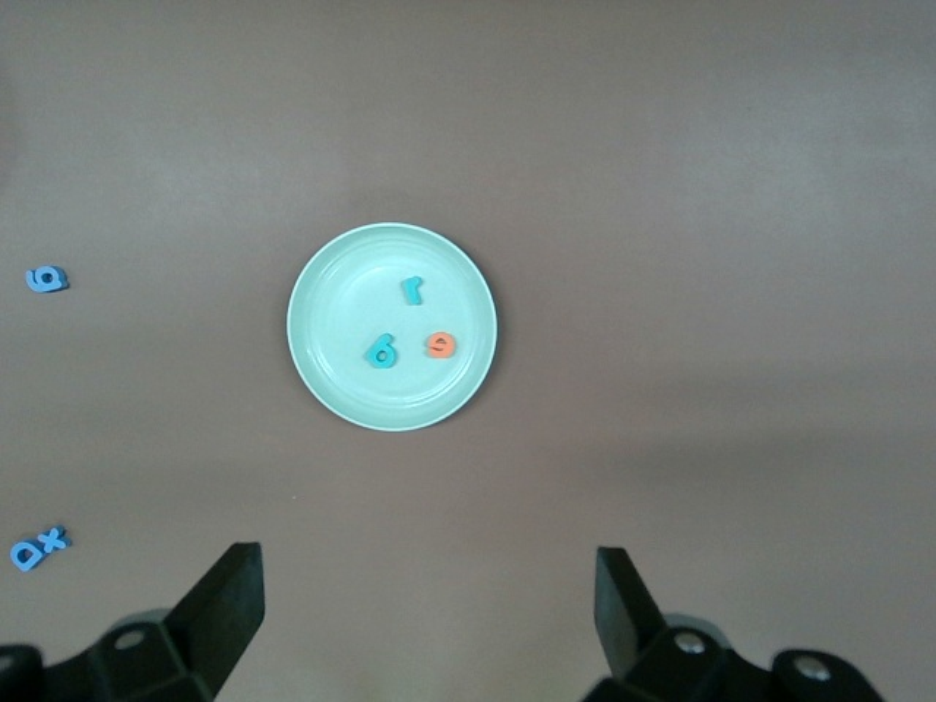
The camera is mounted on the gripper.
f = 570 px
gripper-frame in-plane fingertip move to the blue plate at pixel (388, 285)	left: 6.6 centimeters; up: 8.0 centimeters
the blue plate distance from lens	54.8 centimeters
